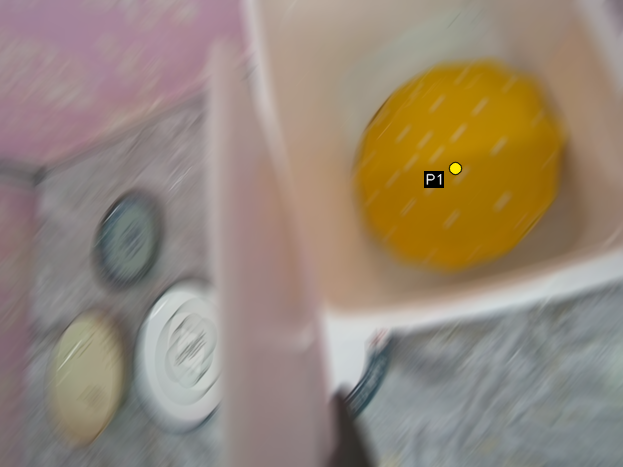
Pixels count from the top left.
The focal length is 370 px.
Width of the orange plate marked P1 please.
19.4 centimeters.
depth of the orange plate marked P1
36.8 centimeters.
